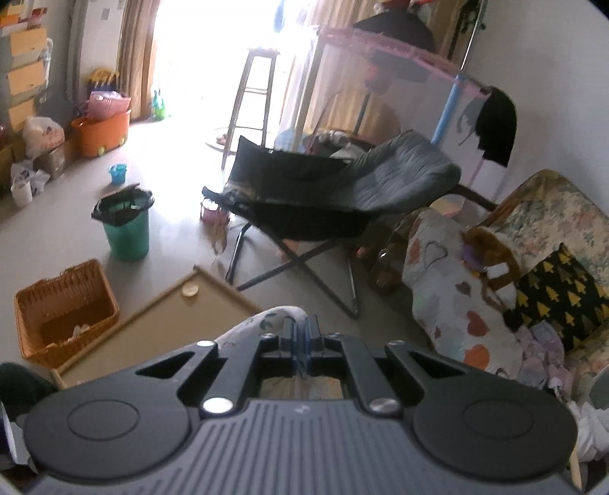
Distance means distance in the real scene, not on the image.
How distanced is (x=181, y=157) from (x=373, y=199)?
1.697 metres

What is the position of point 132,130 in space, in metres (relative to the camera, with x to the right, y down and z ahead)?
(-1.734, -1.292, 2.323)

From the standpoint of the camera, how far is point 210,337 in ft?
1.526

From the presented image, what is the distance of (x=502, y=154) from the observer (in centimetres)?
111.2

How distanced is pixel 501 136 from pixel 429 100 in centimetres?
42.6

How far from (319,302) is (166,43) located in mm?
3250

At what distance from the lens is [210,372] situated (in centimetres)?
7.8

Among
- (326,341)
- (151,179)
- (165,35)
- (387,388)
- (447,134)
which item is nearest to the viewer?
(387,388)

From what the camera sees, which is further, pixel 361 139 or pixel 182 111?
pixel 182 111

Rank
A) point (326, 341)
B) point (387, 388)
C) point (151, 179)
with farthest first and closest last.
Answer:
1. point (151, 179)
2. point (326, 341)
3. point (387, 388)

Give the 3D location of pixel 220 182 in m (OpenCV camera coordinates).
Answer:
(-0.555, -0.506, 1.844)

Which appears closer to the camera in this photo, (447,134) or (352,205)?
(352,205)

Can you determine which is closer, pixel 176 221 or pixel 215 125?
pixel 176 221

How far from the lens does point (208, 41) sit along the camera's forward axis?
8.279 feet

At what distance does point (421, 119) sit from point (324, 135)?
37.75 inches

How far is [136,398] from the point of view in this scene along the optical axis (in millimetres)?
54

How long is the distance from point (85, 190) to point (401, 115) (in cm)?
195.3

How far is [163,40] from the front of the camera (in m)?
2.203

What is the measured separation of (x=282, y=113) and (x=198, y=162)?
2.523 ft

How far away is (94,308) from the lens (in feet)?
2.902

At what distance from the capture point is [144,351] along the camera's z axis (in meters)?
0.407

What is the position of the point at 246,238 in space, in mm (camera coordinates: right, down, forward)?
(-282, -92, 1439)

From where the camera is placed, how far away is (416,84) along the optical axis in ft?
3.412
